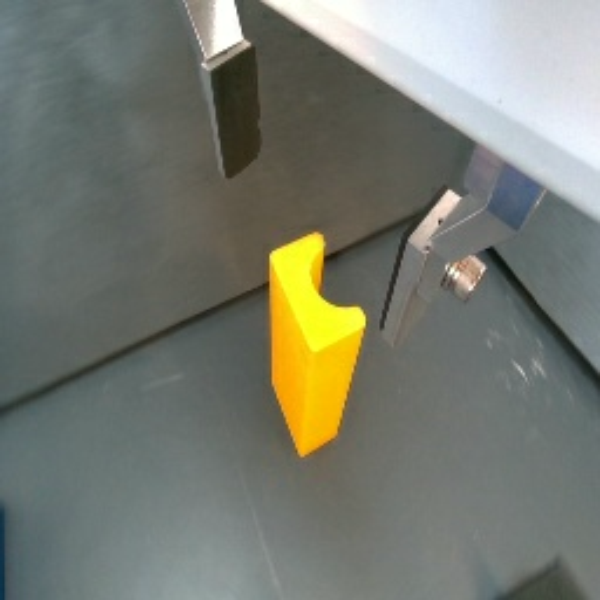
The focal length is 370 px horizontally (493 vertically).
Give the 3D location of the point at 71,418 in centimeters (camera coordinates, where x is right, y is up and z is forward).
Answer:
(-14.9, -6.0, 24.4)

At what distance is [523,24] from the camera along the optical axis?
64mm

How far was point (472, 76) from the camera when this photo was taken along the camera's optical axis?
0.238 ft

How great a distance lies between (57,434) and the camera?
0.784ft

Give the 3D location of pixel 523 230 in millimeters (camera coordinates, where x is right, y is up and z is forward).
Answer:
(193, 43, 303)

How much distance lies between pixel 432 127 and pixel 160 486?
1.015ft

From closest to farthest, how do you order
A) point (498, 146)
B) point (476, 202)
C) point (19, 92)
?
point (498, 146), point (476, 202), point (19, 92)

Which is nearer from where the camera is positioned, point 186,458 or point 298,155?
point 186,458

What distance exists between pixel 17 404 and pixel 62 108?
5.91 inches

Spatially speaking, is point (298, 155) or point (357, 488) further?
point (298, 155)

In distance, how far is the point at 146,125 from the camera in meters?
0.248

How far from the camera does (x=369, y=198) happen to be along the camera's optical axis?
31.5 cm

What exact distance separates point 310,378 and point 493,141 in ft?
0.386

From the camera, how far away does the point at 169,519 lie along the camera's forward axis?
0.716ft

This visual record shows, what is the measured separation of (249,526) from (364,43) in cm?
20.2

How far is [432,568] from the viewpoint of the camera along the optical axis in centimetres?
21.1

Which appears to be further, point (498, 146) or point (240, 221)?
point (240, 221)

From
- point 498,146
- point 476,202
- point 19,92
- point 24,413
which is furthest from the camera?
point 24,413

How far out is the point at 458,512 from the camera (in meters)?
0.226

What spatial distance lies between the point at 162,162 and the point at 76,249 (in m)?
0.072

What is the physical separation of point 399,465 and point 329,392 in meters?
0.081

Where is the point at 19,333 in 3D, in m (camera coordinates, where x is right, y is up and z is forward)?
(-0.178, -0.017, 0.236)

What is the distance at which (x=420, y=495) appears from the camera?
22.9 centimetres
